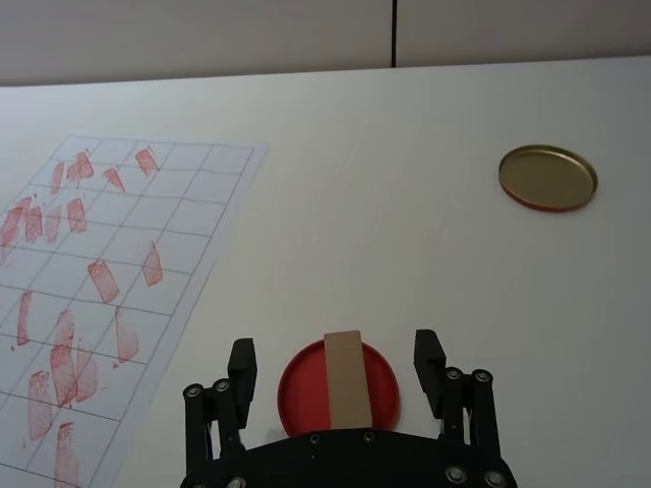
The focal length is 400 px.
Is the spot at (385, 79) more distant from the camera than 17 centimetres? Yes
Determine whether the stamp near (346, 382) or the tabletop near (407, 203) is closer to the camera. the stamp
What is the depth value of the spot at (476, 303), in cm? 24 centimetres.
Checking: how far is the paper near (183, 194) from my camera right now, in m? 0.32 metres, roughly.
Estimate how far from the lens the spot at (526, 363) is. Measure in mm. Somewhere near 214 millimetres.
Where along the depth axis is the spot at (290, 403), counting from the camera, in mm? Looks like 211 millimetres.
